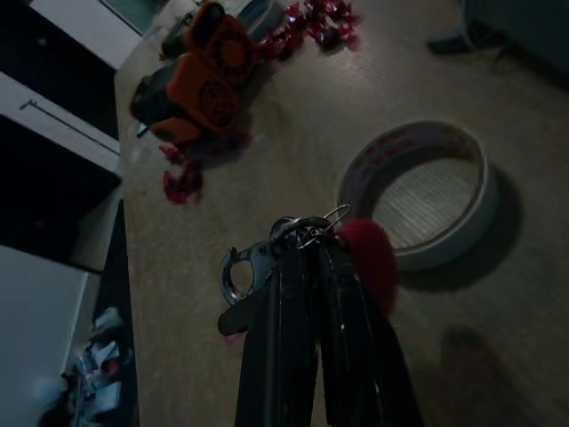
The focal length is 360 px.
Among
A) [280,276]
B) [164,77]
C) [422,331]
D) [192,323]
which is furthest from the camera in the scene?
[164,77]

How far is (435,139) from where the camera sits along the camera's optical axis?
0.212 meters

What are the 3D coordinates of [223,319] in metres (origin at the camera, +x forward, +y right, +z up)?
(0.135, -0.023, -0.039)

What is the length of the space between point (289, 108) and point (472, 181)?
0.200 meters

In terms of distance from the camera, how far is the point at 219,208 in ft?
1.137

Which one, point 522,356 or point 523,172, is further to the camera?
point 523,172

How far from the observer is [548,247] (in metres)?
0.158

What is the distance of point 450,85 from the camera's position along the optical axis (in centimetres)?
23.1

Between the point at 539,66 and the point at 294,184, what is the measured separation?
174 millimetres

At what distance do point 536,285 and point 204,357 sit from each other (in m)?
0.220

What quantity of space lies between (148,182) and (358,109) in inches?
12.47

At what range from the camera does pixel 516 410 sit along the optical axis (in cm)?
14.1

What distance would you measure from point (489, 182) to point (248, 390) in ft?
0.506

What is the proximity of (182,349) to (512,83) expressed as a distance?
29.7 cm

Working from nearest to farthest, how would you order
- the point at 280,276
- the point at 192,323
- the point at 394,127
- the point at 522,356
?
1. the point at 280,276
2. the point at 522,356
3. the point at 394,127
4. the point at 192,323

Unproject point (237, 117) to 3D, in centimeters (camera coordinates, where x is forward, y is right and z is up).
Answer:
(40.2, -5.2, 11.1)

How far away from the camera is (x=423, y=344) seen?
17.4cm

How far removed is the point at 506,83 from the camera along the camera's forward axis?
206 mm

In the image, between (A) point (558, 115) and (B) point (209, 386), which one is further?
(B) point (209, 386)

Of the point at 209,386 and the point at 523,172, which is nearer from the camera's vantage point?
the point at 523,172

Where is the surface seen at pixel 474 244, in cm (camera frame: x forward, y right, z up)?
(17.8, 9.6, -1.4)

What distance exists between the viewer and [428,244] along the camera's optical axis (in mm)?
169

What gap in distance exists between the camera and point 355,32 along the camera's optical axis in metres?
0.332
